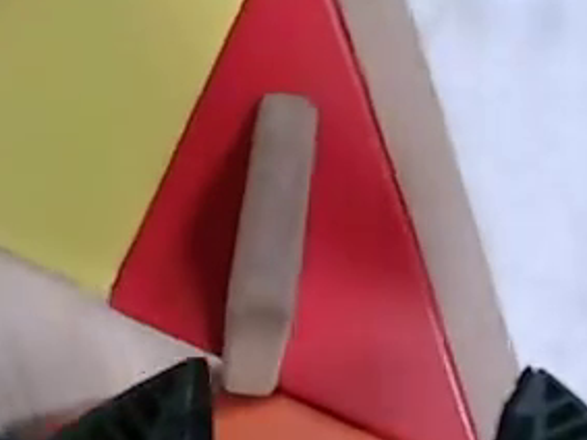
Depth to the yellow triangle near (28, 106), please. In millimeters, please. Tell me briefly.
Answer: 138 millimeters or so.
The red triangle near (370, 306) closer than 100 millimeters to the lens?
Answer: no
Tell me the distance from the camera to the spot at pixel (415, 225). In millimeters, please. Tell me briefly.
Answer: Depth: 142 millimeters.
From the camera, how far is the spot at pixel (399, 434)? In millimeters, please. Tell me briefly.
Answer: About 152 millimeters.
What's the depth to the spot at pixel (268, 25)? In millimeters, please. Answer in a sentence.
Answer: It's about 133 millimeters away.
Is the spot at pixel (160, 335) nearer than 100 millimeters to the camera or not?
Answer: no
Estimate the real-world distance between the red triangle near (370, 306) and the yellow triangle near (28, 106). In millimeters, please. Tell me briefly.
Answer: Approximately 60 millimeters.
